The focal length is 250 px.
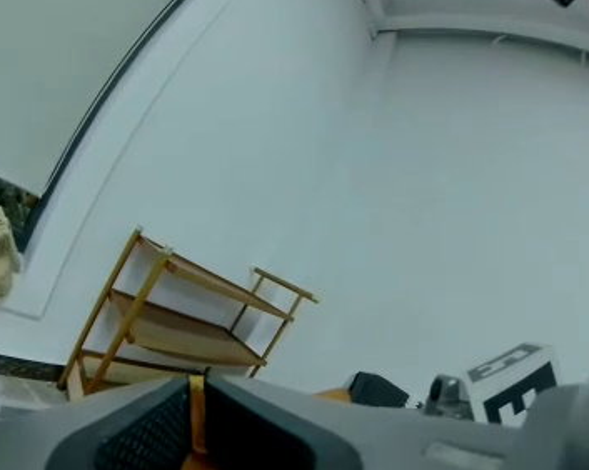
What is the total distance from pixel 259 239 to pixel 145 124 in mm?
721

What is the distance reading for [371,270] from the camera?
1181mm

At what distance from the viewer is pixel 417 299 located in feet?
3.477

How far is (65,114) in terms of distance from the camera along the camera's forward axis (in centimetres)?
53.9

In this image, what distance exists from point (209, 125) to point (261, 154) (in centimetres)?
28.4

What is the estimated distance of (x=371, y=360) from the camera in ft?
3.334

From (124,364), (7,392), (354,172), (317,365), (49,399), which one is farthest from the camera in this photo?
(354,172)

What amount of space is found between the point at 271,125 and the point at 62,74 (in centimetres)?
81.9

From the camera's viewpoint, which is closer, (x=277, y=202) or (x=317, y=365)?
(x=317, y=365)

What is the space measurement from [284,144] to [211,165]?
42.4cm

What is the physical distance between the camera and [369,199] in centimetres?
132.8

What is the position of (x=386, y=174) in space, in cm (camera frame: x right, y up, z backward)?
(47.7, 30.9, -135.0)

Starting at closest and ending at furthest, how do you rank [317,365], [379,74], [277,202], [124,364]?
[124,364] → [317,365] → [277,202] → [379,74]

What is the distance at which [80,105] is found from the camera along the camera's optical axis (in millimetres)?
572

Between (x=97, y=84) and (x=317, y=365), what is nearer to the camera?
(x=97, y=84)

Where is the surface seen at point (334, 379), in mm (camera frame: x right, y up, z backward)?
(203, -604, -1025)

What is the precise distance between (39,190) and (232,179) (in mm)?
710

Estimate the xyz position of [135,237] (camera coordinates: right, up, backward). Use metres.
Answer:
(-0.475, 0.000, -0.664)

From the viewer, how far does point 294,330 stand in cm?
117.8

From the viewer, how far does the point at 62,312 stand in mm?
538

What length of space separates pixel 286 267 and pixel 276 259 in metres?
0.068

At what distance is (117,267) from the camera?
0.639 meters

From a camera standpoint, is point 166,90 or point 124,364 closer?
point 166,90
